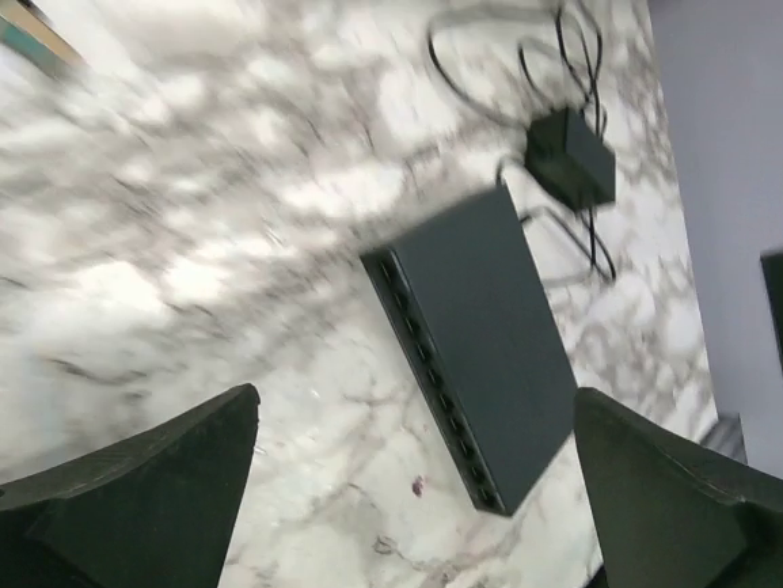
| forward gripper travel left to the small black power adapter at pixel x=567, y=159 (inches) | 9 |
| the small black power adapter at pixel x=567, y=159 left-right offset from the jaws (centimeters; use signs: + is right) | +9 |
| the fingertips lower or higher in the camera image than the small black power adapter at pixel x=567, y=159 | lower |
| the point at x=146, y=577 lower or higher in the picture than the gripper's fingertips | lower |
